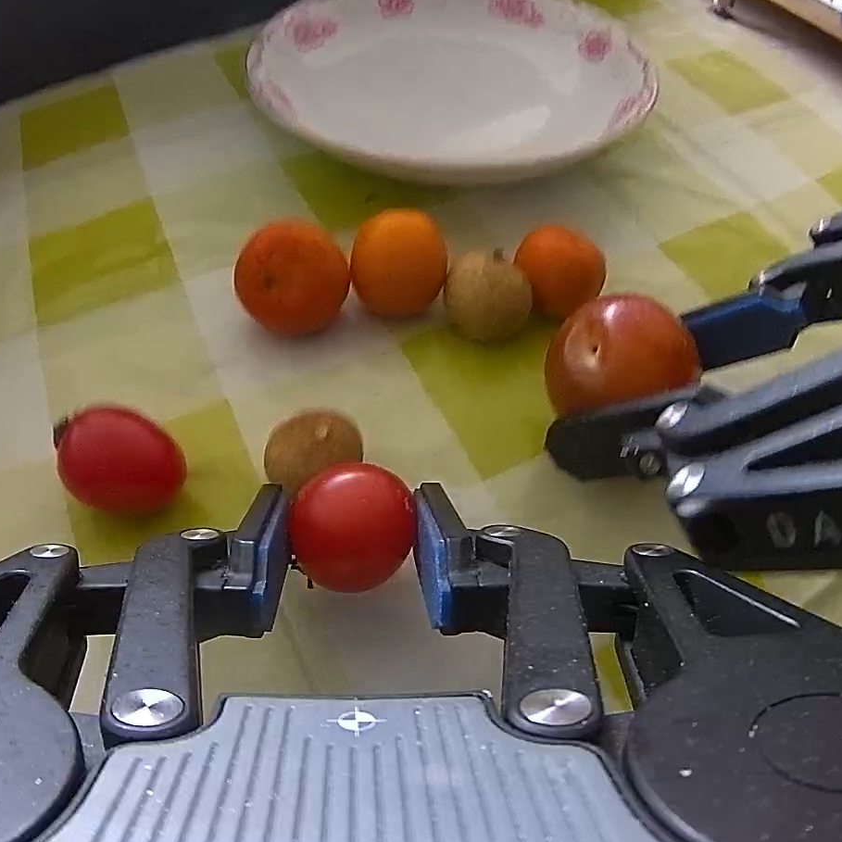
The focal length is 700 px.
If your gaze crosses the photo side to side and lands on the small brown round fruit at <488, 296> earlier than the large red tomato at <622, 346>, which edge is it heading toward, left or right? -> right
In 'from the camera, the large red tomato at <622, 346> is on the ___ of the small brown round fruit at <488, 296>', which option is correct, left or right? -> right
